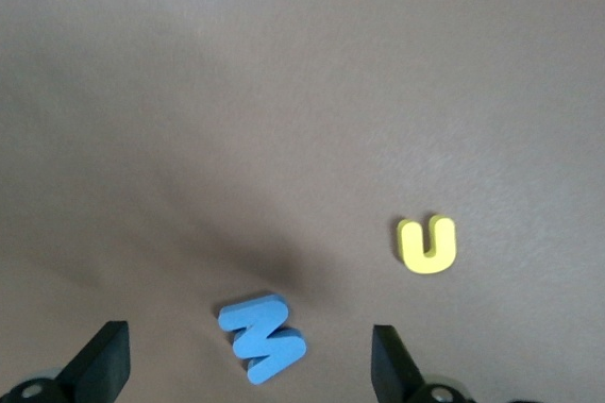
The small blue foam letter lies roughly 2 cm from the fingertips.
